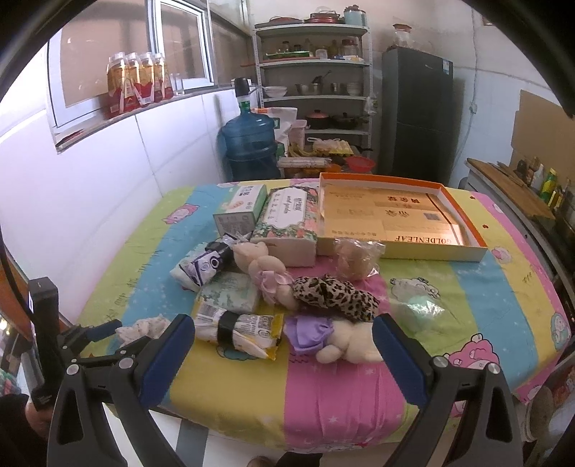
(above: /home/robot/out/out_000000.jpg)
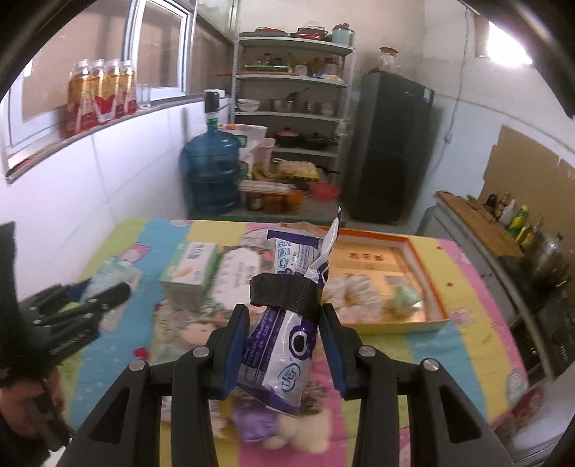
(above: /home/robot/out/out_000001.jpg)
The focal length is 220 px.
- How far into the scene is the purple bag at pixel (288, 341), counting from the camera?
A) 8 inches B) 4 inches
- B
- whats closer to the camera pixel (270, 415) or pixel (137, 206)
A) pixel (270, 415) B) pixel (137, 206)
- A
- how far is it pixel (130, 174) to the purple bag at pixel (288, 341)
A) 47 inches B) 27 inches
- B
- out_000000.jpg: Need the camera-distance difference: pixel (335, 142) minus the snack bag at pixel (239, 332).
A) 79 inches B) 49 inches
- B
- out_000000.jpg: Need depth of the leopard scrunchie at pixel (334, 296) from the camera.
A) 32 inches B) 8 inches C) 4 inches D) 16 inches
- B
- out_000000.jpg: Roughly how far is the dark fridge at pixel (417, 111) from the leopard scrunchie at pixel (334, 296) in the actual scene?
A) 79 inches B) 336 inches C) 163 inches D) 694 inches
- A
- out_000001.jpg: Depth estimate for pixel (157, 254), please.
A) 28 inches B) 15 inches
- B
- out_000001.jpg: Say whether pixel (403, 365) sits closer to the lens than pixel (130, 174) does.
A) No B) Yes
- B
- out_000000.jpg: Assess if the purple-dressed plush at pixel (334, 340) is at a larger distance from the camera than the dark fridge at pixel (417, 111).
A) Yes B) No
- B
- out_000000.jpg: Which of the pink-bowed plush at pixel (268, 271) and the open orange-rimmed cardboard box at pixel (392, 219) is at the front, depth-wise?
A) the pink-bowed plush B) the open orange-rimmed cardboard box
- A
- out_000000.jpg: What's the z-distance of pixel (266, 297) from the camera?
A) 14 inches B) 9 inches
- B
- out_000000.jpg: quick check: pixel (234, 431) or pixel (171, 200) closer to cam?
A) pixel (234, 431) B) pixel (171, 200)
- A
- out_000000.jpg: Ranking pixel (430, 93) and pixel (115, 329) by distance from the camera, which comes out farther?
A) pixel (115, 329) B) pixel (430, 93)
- B
